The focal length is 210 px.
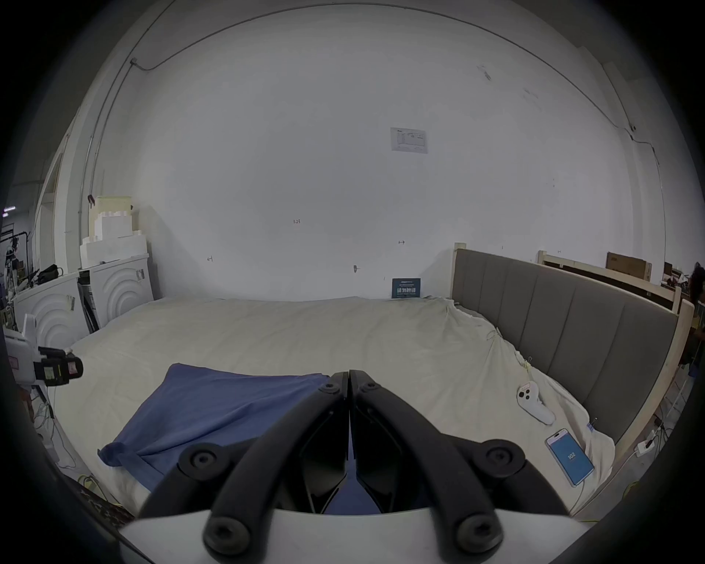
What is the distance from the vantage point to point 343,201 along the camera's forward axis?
1.138m

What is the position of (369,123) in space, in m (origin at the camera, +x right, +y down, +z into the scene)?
(0.103, -0.957, 1.021)

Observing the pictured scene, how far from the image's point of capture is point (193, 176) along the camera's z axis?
42.21 inches

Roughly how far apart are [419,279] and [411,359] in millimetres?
728

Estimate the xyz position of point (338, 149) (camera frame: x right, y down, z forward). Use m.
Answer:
(-0.083, -0.777, 1.064)

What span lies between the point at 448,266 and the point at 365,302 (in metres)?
0.568

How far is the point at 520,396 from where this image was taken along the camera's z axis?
0.352 m

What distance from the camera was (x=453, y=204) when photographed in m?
1.133

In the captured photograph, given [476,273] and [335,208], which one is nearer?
[476,273]

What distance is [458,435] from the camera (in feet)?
1.040

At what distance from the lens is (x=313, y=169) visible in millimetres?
1092

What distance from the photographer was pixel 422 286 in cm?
125.0

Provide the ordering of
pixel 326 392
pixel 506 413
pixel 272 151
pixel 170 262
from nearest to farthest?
pixel 326 392
pixel 506 413
pixel 272 151
pixel 170 262

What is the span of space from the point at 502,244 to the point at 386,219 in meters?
0.836

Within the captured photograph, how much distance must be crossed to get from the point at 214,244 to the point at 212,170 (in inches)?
20.31

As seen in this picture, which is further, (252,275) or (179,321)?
(252,275)

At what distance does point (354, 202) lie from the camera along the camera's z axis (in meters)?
1.138

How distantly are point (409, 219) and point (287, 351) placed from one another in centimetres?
96.3

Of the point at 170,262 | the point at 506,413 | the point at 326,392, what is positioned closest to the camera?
the point at 326,392

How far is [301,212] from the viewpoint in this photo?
115.0 centimetres

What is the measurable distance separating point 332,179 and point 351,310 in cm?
74.4

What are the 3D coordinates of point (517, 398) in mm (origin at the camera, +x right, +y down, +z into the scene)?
(411, 290, 360)

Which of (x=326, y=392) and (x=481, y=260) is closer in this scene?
(x=326, y=392)
